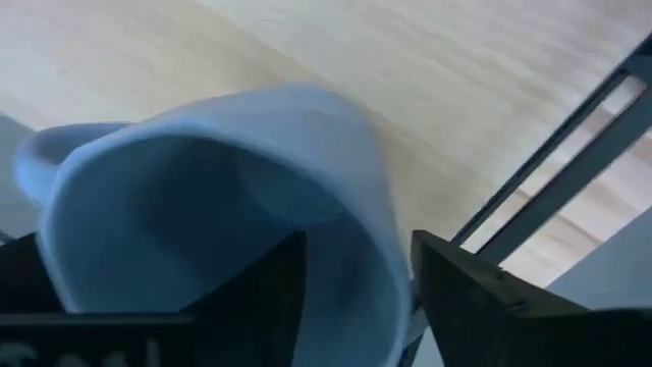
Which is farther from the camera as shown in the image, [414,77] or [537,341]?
[414,77]

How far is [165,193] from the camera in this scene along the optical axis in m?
0.108

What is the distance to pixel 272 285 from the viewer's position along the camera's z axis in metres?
0.071

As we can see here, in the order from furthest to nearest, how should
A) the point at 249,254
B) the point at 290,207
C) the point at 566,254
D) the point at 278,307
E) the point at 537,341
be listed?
the point at 566,254, the point at 290,207, the point at 249,254, the point at 278,307, the point at 537,341

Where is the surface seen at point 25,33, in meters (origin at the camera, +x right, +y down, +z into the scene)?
(-0.153, -0.077, 0.167)

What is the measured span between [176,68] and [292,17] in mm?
64

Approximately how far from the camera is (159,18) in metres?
0.152

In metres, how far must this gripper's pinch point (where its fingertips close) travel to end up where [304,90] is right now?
0.076

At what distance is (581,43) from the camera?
0.419 feet

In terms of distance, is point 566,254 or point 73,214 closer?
point 73,214

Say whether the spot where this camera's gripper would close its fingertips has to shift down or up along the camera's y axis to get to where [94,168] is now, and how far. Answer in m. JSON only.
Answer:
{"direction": "up", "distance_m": 0.022}

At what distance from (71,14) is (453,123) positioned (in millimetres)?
189

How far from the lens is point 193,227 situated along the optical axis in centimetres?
12.1

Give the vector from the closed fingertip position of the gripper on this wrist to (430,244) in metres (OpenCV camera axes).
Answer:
(0.019, -0.002, -0.016)

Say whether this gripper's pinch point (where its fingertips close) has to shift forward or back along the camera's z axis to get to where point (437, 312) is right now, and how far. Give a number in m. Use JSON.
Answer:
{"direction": "back", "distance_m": 0.022}

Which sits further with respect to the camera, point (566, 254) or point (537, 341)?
point (566, 254)

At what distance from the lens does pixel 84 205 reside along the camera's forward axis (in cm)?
7.8

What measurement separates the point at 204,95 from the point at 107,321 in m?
0.147

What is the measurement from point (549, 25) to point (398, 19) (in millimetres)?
58

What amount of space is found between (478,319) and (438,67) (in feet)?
0.354

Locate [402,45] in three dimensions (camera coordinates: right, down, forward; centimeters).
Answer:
(3.2, -5.9, 13.9)

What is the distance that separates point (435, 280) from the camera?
0.288 feet

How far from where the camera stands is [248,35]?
0.148 m

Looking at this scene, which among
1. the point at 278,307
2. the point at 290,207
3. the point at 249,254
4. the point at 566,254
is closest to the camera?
the point at 278,307

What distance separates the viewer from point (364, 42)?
5.57 inches

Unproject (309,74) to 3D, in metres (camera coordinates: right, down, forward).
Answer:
(-0.008, -0.051, 0.151)

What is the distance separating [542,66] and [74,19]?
0.703 ft
